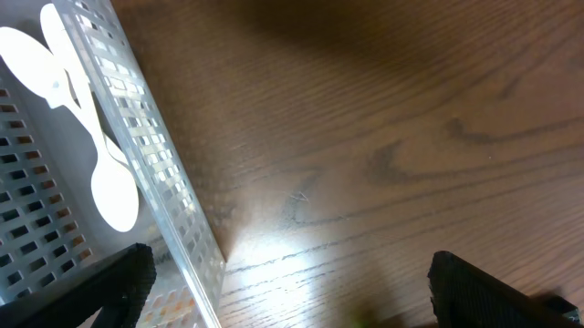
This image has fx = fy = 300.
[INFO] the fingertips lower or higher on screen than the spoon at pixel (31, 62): Lower
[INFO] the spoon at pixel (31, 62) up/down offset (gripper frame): Up 0.05 meters
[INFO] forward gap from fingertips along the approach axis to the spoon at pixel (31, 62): 0.17 meters
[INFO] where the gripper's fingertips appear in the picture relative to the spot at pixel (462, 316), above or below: Above
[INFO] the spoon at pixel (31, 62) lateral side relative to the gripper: Left
